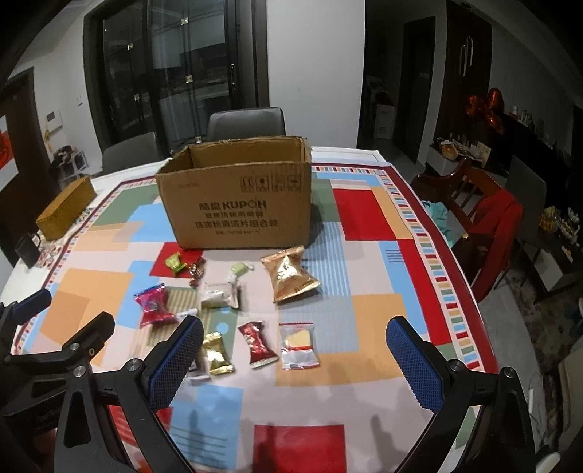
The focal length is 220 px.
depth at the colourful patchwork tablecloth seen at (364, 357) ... 0.25 m
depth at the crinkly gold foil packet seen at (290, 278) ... 0.30 m
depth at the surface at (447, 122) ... 1.74 m
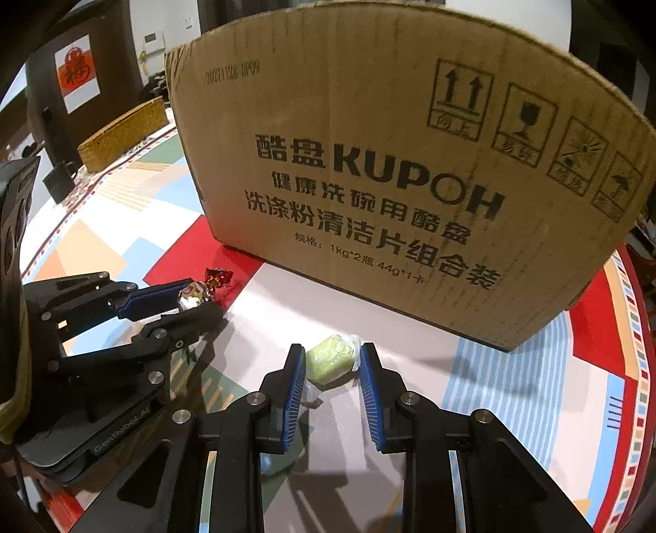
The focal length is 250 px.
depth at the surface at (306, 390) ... 0.13 m
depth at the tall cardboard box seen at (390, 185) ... 0.09 m
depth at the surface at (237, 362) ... 0.14 m
